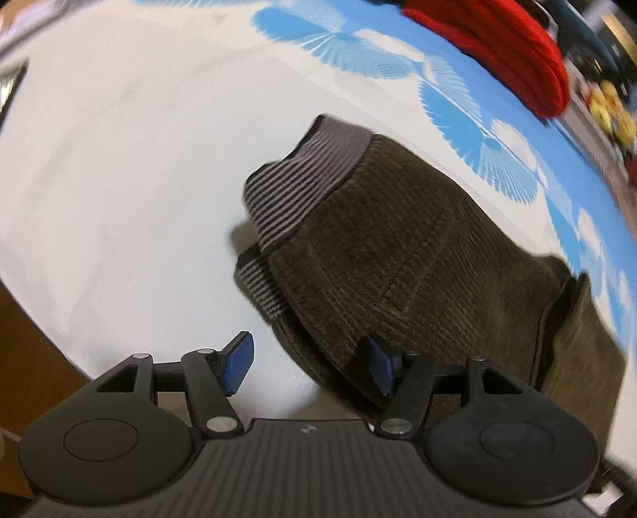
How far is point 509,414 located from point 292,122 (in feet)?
0.858

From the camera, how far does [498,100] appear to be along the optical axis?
51.5 centimetres

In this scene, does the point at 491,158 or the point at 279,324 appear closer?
the point at 279,324

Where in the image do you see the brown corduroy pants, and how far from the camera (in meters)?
[398, 259], 0.180 meters

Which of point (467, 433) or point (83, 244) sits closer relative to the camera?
point (467, 433)

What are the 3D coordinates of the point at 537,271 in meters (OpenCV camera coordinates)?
(0.256, 0.005, 0.262)

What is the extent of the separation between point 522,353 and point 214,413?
0.955ft

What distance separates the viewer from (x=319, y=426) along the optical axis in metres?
0.061

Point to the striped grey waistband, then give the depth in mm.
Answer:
(302,187), 162 mm

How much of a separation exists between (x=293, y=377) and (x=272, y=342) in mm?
24

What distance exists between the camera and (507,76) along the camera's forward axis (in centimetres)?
58.0

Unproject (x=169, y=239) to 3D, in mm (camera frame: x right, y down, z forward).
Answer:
(-89, -18, 172)

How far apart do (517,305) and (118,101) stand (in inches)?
17.05

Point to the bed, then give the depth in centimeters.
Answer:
[119,167], 17.6 centimeters

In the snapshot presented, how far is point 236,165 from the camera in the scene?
20.8cm

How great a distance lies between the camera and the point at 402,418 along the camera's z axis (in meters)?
0.063

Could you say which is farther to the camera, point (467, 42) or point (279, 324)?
point (467, 42)

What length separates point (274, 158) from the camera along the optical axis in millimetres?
222

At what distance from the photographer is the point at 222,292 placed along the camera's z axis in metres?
0.172

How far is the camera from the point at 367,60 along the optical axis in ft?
1.148
